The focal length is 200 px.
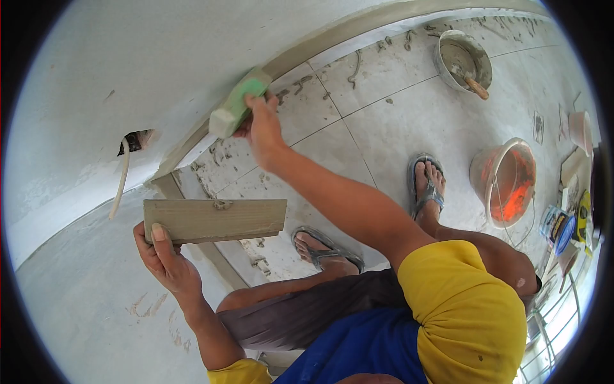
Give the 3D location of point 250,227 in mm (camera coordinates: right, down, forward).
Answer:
(-78, 47, 261)

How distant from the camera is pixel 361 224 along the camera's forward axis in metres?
0.29

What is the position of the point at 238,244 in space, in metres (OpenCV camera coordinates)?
(-0.264, 0.198, 0.706)

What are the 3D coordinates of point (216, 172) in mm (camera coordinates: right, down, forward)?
(-311, -70, 626)

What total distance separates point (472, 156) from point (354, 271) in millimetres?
528

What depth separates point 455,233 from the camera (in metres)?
0.31

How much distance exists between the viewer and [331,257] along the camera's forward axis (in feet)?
1.85

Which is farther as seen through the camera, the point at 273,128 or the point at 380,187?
the point at 380,187

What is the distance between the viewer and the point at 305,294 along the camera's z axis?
1.210 feet

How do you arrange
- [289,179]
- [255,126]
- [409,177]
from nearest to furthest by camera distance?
[255,126]
[289,179]
[409,177]

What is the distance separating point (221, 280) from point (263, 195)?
0.32 m

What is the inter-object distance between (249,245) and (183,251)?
26.7cm

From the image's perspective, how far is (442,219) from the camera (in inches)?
21.13

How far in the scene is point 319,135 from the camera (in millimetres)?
520

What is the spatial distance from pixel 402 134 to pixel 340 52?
27.0cm

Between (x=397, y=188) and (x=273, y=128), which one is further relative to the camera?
(x=397, y=188)

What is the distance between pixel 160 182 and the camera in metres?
0.49

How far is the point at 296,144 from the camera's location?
0.54 m

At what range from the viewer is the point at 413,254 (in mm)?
213

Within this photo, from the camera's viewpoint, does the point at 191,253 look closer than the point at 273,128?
No

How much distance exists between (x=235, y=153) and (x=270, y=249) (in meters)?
0.36

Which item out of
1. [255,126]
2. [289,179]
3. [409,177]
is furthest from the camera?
[409,177]

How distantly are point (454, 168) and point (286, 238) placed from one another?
0.59 m
